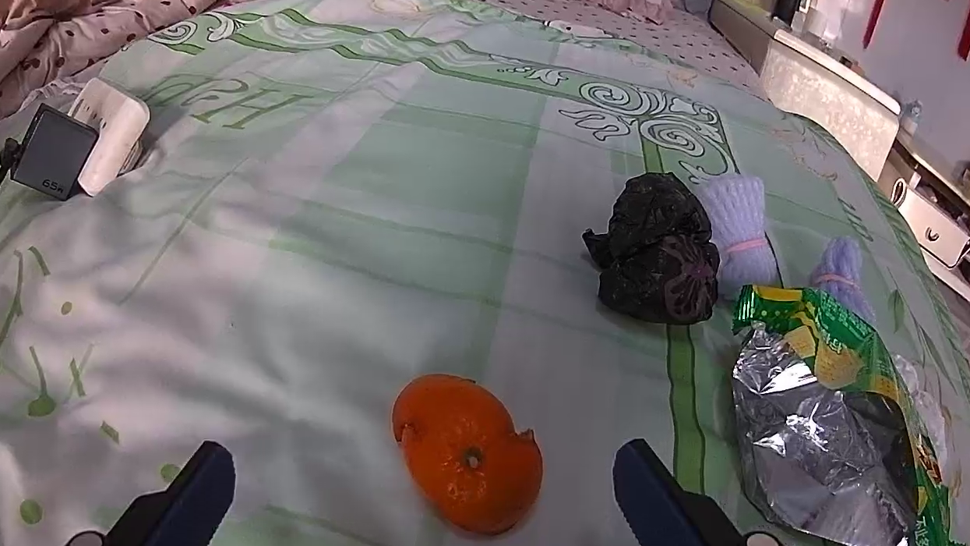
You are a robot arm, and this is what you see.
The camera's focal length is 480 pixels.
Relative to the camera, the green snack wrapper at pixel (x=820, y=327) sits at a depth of 6 in.
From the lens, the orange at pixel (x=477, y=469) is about 6 in away.
